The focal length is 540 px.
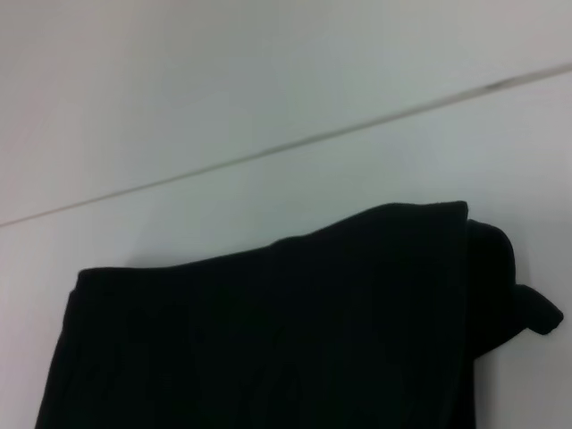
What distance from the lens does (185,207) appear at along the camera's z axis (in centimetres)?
37.7

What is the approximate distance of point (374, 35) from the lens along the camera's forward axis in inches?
13.96

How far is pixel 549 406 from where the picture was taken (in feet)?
0.70

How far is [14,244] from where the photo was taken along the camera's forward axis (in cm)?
47.3

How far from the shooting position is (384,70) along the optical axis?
33.7 cm

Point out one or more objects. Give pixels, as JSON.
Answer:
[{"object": "shirt", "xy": [267, 340]}]

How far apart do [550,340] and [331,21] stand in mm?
259

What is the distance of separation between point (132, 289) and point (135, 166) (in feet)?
0.39

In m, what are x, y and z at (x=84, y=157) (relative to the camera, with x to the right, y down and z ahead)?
(-0.181, -0.051, 0.475)

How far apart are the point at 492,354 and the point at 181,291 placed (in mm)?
182

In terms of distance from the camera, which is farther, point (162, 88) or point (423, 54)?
point (162, 88)

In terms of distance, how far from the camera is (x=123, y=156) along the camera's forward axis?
444 millimetres

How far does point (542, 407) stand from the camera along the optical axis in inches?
8.48

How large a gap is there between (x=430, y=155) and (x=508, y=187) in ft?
0.15

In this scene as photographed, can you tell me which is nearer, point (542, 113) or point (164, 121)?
point (542, 113)

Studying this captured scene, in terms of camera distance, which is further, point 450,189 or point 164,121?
point 164,121

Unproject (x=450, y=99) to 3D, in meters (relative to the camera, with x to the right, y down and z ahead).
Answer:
(0.088, -0.065, 0.302)

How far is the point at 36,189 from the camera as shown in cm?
49.4
